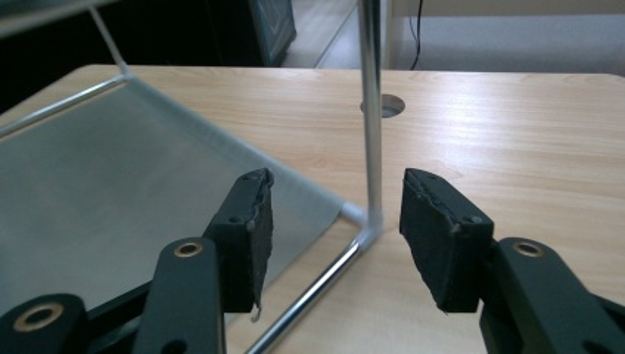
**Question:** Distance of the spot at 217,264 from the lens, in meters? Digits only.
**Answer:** 0.065

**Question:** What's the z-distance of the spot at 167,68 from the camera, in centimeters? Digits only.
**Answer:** 51.1

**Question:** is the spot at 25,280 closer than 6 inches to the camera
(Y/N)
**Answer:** N.

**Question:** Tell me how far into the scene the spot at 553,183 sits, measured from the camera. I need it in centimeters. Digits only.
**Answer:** 25.2

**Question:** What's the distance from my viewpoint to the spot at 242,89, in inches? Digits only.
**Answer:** 17.0

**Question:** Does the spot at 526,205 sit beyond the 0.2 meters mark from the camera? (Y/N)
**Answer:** Y.

